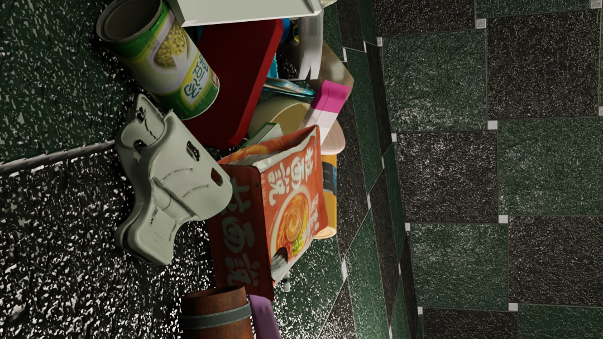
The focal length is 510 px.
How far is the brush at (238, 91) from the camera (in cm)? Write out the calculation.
Opposite edges: (248, 21), (205, 146)
Actual size across the line of sight ≈ 14.8 cm
Apparent size = sqrt((248 - 205)^2 + (146 - 21)^2) = 132 px
Distance from the camera = focal length * actual size / apparent size = 510 * 14.8 / 132 = 57.2 cm
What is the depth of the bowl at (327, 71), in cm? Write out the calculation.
Opposite edges: (279, 67), (352, 77)
Actual size across the line of sight ≈ 14.0 cm
Apparent size = sqrt((352 - 279)^2 + (77 - 67)^2) = 74 px
Distance from the camera = focal length * actual size / apparent size = 510 * 14.0 / 74 = 96.5 cm
